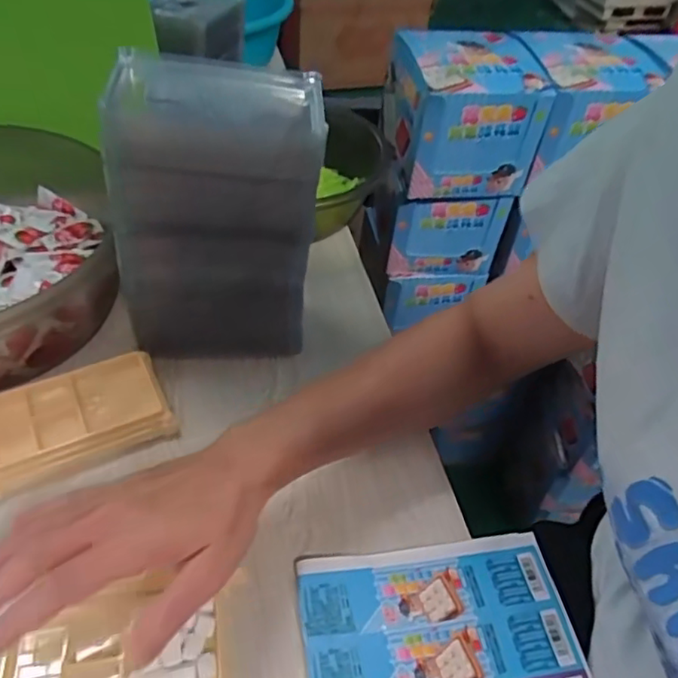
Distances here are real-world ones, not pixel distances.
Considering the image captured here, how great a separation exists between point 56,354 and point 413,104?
46.8 cm

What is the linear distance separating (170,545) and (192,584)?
2.3 cm

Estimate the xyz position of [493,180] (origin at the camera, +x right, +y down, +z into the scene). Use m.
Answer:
(0.188, -0.194, 0.739)

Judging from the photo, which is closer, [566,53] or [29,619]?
[29,619]

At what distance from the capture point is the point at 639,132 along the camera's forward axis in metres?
0.28

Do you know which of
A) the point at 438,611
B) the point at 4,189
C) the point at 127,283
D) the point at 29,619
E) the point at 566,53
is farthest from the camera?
the point at 566,53

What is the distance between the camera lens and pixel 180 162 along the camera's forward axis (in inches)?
15.86

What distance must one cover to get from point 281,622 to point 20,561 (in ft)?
0.54

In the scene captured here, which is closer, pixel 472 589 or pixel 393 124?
pixel 472 589

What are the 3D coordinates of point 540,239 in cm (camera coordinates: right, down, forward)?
(12.3, -6.1, 37.0)

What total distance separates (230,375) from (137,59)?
0.26m

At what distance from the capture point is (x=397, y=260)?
2.674 feet

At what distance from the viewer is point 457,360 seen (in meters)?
0.42

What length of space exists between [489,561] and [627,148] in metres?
0.29

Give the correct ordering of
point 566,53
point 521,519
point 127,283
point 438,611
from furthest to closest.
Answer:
point 521,519, point 566,53, point 127,283, point 438,611

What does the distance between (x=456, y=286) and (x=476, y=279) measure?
0.03 metres

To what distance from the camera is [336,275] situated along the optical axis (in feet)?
2.07

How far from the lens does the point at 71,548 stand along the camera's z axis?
316 millimetres

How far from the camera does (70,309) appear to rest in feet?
1.60

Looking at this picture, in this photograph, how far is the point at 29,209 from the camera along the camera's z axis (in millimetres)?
613

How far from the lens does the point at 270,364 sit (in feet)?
1.77

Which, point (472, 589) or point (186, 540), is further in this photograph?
point (472, 589)

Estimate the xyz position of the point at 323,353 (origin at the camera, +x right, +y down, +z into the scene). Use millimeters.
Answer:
(-14, 13, 548)
